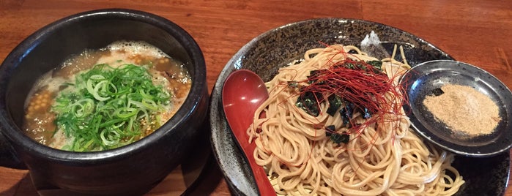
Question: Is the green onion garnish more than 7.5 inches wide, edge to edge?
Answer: no

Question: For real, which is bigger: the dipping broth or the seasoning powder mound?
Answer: the dipping broth

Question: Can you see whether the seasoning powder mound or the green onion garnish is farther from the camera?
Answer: the seasoning powder mound

